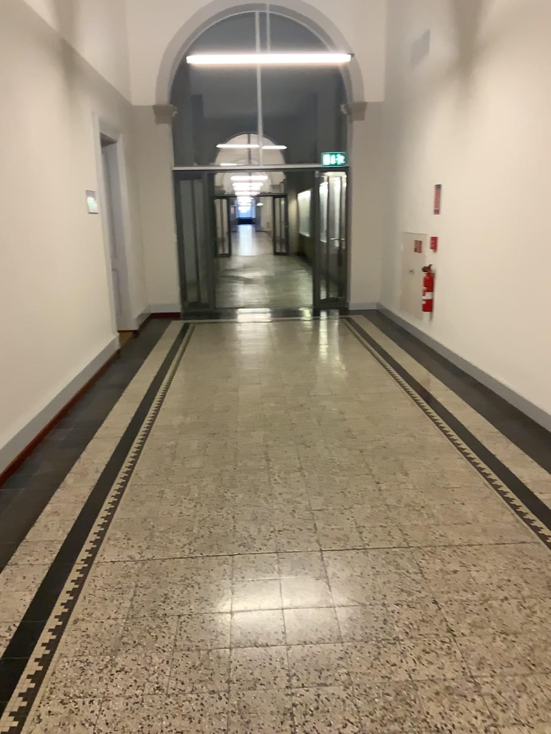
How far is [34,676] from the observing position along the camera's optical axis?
2.04m

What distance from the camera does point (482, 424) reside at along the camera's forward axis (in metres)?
4.32

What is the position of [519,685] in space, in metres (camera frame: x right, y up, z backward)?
(0.79, -1.05, -1.97)

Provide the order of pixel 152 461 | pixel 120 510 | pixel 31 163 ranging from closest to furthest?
pixel 120 510, pixel 152 461, pixel 31 163

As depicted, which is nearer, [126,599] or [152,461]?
[126,599]

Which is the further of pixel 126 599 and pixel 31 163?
pixel 31 163

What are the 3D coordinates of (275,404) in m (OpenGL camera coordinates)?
(0.01, -0.36, -4.83)

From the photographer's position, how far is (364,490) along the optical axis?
337cm

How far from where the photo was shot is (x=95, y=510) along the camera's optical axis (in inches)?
125

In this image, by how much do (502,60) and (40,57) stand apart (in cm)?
345

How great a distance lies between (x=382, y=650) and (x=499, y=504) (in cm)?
133

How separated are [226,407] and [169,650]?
2.71 meters

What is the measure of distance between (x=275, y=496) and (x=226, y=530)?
17.1 inches

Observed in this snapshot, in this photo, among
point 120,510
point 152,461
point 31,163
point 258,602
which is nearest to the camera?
point 258,602

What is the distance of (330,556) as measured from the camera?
2719 mm

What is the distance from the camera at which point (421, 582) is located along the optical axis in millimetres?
2516

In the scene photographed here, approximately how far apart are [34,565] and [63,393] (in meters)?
2.35

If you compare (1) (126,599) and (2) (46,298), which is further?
(2) (46,298)

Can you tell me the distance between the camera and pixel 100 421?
4516mm

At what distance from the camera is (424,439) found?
4.10 meters

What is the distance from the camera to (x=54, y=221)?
4805 mm

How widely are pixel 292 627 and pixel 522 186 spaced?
360 cm

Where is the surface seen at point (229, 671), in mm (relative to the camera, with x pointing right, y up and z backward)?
(-151, -1051, -2059)
